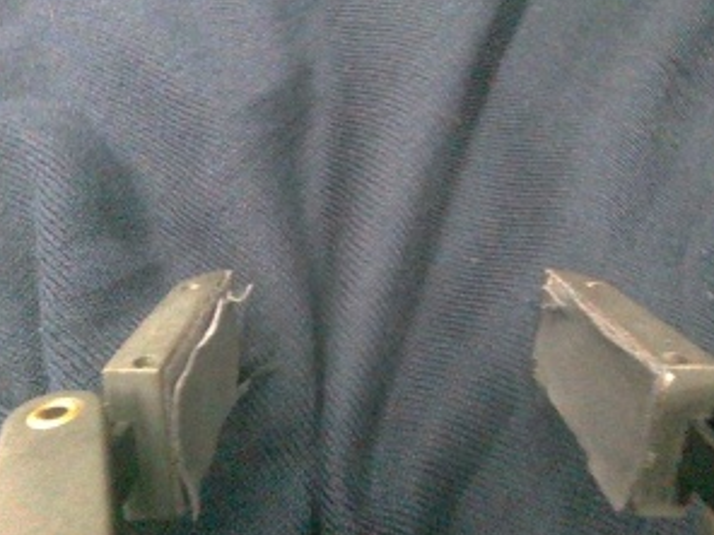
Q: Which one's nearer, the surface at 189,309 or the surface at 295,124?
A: The surface at 189,309
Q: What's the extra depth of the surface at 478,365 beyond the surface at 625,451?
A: 1.3 inches
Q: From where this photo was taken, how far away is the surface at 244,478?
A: 3.6 inches
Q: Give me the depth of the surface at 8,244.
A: 4.3 inches
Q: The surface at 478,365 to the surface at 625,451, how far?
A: 1.5 inches
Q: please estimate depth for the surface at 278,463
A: 3.7 inches
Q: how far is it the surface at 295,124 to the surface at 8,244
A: 2.9 inches
